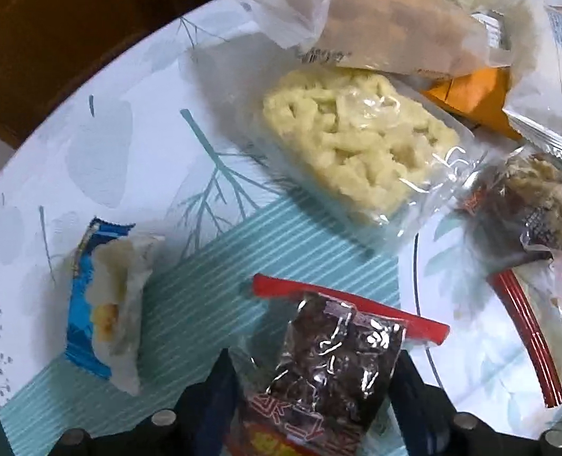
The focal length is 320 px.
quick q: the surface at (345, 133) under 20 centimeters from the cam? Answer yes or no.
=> Yes.
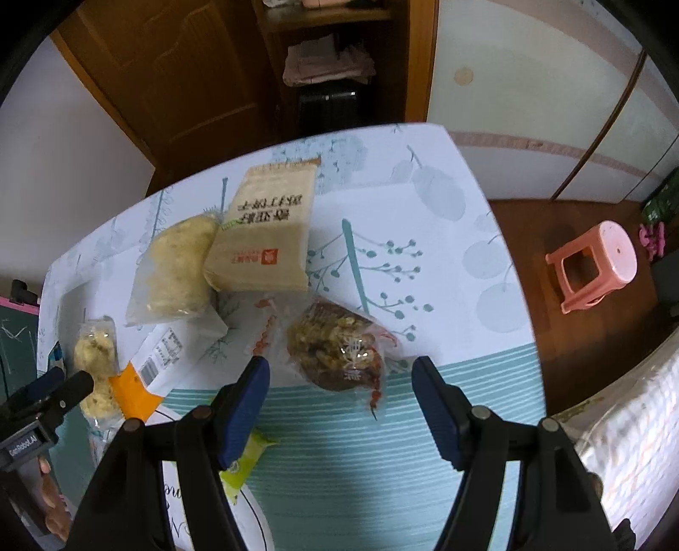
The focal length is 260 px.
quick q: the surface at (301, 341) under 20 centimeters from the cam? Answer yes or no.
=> Yes.
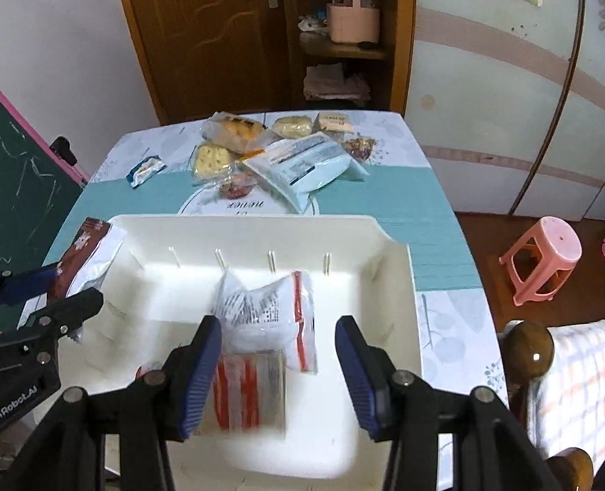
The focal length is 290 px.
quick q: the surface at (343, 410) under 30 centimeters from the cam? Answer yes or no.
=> Yes.
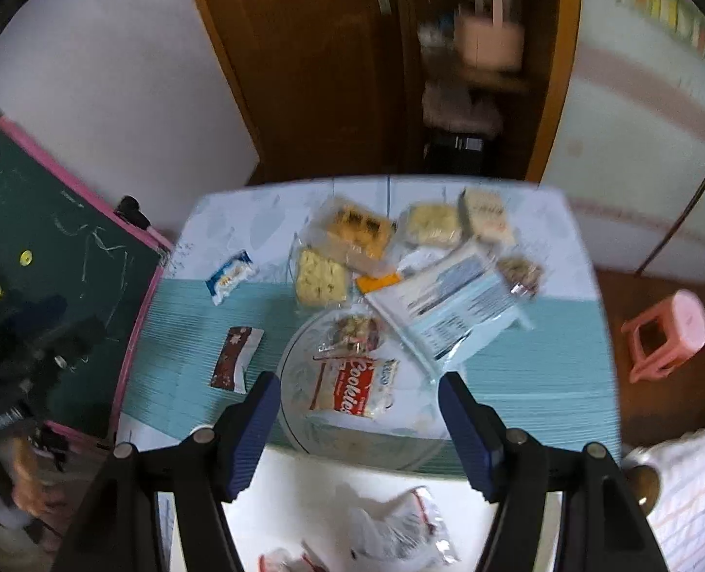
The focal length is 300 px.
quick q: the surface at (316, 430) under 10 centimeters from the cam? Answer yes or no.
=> No.
